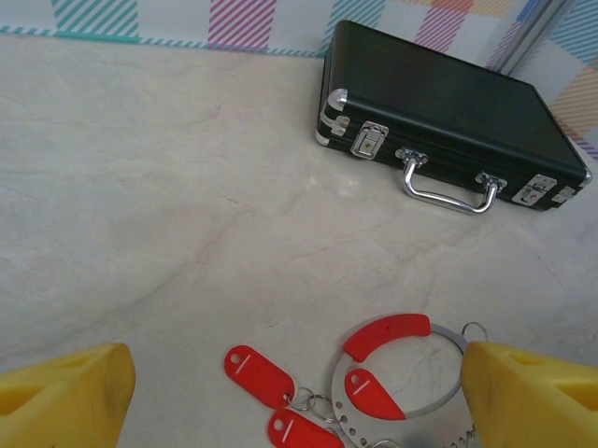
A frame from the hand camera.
> Keeping the gripper fixed, which way in the image must the black case at pixel 448,121 be moved to line up with it: left or right?
left
> How does the black case at pixel 448,121 compare with the keys in distance from the camera? Answer farther or closer.
farther
> If the keys stays put, which way does the black case at pixel 448,121 go to reach it, right or left?
left
> With the black case at pixel 448,121 as the fixed target, is the keys moved down or up in the image?
up
